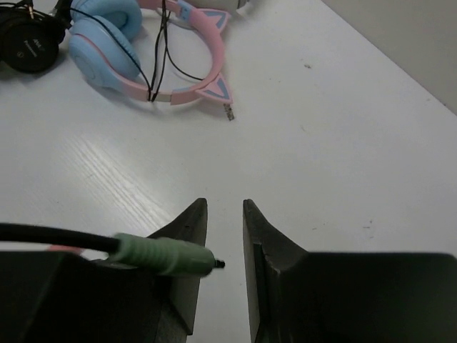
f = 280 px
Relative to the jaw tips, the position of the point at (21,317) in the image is lower.
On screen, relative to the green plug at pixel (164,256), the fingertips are higher.
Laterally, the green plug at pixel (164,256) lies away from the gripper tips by 12 millimeters left.
